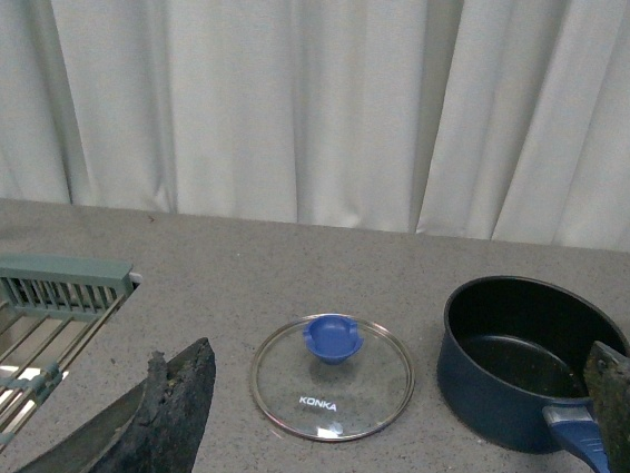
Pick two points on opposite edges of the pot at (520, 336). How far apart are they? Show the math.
Physical size ≈ 15.5 cm
Edges: (519, 450), (605, 315)
Size in the image = sqrt((605 - 519)^2 + (450 - 315)^2) = 160 px
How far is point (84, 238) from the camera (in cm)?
66.3
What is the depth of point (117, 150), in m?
0.688
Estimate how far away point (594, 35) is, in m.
0.546
